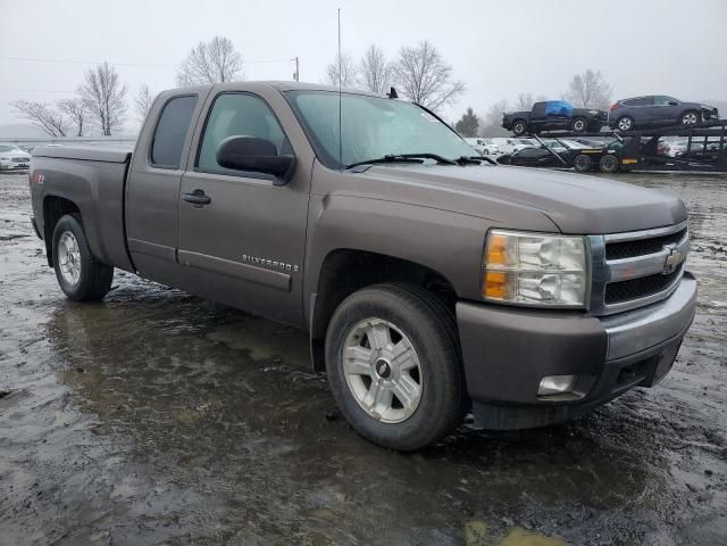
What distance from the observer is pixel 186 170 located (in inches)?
157

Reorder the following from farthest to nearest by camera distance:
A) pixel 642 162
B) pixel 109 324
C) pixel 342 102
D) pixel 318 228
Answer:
pixel 642 162 → pixel 109 324 → pixel 342 102 → pixel 318 228

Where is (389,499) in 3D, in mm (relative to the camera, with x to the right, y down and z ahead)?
(106, 941, 2477)

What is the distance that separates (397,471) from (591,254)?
1269mm

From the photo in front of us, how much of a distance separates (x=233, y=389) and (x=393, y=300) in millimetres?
1367

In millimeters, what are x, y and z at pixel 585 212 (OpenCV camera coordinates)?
(908, -248, 2438)

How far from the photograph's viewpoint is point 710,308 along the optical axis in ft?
17.6

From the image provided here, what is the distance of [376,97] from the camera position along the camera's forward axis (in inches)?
165

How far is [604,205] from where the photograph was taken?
256 cm

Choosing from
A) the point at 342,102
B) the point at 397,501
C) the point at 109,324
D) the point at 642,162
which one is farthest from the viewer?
the point at 642,162

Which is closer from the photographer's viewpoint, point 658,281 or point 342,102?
point 658,281

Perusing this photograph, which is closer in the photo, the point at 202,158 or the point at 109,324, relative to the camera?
the point at 202,158

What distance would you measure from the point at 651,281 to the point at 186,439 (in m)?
2.35

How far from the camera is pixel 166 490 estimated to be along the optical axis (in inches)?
99.4

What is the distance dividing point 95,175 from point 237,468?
303cm

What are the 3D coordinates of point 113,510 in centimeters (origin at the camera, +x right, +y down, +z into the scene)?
(-100, 95, 239)

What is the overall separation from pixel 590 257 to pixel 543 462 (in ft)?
3.40

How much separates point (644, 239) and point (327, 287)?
5.00 ft

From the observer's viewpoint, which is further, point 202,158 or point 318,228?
point 202,158

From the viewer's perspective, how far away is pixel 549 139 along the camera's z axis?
84.0ft

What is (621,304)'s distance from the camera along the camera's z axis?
2.54 meters

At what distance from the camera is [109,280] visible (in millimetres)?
5332

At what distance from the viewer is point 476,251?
246 centimetres
